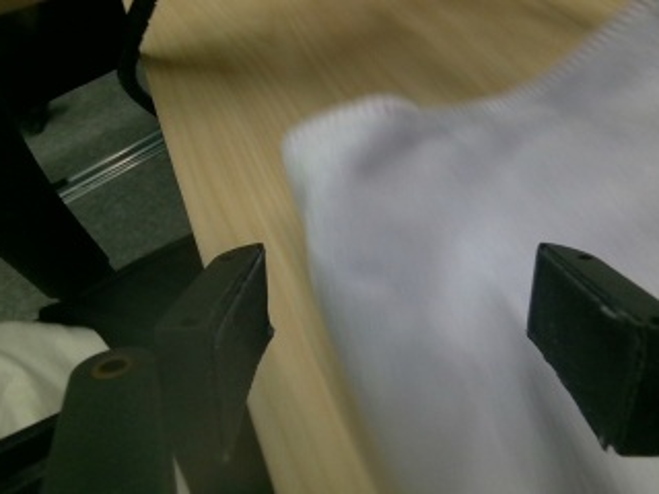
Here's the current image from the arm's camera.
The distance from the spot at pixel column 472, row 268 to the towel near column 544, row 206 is 3 centimetres.
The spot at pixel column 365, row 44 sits 22 centimetres from the camera.
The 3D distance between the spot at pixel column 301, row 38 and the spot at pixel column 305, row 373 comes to 18 centimetres.
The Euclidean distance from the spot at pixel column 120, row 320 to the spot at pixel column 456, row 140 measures 22 centimetres.
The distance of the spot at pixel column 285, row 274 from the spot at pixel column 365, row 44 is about 13 centimetres.
